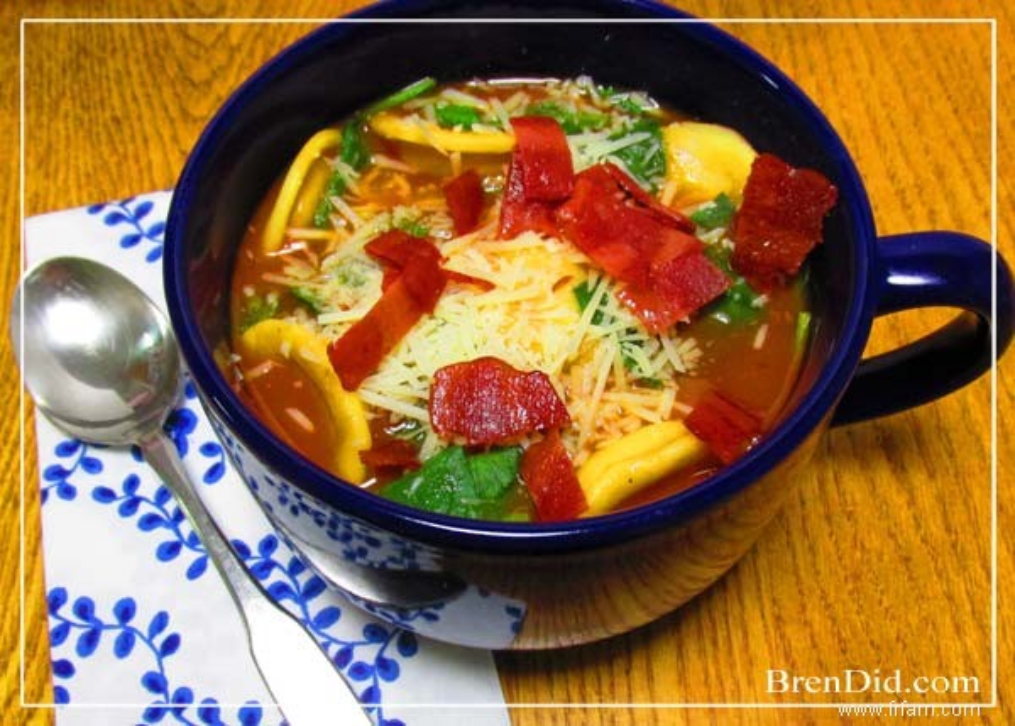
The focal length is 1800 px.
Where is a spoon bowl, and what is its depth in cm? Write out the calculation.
Pixel: (93, 351)
Edge pixels: (38, 266), (149, 434)
Span in pixels = √((149 − 38)² + (434 − 266)²) = 201 px
Actual span ≈ 4.3 cm
Depth = focal length × actual span ÷ span in pixels = 1800 × 4.3 ÷ 201 = 38.5 cm
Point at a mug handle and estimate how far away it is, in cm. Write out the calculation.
Pixel: (946, 346)
Edge pixels: (875, 417), (978, 239)
Span in pixels = √((978 − 875)² + (417 − 239)²) = 206 px
Actual span ≈ 3.7 cm
Depth = focal length × actual span ÷ span in pixels = 1800 × 3.7 ÷ 206 = 32.3 cm
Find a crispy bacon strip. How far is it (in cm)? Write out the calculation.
Pixel: (640, 247)
Edge pixels: (576, 180), (699, 307)
Span in pixels = √((699 − 576)² + (307 − 180)²) = 177 px
Actual span ≈ 3.5 cm
Depth = focal length × actual span ÷ span in pixels = 1800 × 3.5 ÷ 177 = 35.6 cm
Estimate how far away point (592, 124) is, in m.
0.390
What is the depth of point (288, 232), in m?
0.377
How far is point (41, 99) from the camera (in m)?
0.456
